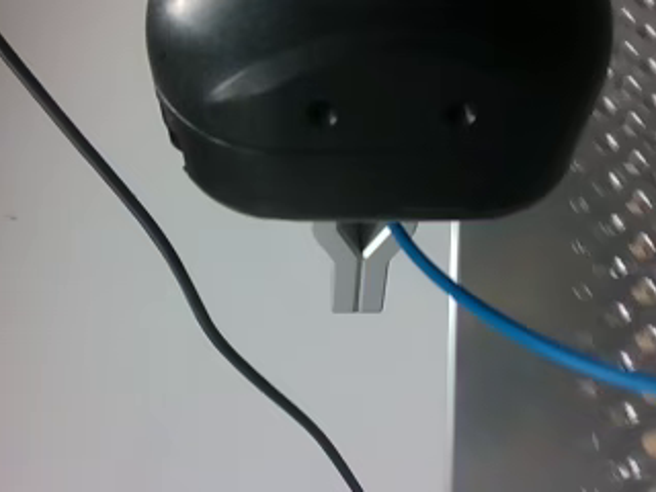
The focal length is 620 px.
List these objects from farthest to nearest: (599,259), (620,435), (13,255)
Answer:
(13,255) > (599,259) > (620,435)

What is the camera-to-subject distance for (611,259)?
0.259 meters

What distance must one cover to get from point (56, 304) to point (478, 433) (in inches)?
39.12

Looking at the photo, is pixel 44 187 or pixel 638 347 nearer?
pixel 638 347

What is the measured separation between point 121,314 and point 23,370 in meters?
0.194

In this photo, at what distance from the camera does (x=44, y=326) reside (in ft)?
3.498

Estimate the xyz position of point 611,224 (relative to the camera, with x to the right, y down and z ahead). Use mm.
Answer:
(119, -9, 265)

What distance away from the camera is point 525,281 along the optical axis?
26.3 cm

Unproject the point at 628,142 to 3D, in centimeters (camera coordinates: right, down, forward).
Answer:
(13.1, -4.5, 27.8)

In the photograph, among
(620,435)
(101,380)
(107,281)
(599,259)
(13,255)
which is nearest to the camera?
(620,435)

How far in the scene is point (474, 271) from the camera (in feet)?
0.886

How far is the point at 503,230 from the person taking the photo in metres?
0.275

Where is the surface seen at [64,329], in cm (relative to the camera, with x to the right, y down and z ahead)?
(-45.1, 14.2, 105.5)

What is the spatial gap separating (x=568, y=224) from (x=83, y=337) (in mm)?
941

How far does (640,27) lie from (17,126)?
49.56 inches

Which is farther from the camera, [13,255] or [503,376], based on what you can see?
[13,255]

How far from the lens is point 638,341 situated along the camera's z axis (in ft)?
0.798

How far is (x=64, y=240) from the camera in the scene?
1.130 m

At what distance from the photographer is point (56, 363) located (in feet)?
3.383

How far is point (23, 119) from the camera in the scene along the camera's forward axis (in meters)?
1.278

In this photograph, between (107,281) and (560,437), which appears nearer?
(560,437)

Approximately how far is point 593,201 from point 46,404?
3.191ft

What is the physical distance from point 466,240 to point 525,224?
1.02 inches
